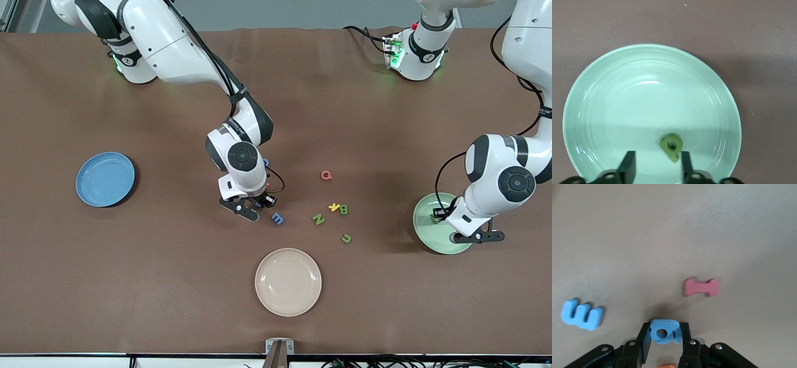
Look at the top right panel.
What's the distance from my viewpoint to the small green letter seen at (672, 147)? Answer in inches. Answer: 8.5 inches.
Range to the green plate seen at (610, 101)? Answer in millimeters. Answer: 220 millimeters.
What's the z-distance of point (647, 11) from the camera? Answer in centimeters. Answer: 20.6 centimeters.
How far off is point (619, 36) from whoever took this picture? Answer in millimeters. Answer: 212 millimeters.
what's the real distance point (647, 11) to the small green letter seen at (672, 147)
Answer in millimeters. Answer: 157 millimeters.
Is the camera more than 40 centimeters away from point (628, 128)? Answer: Nope.
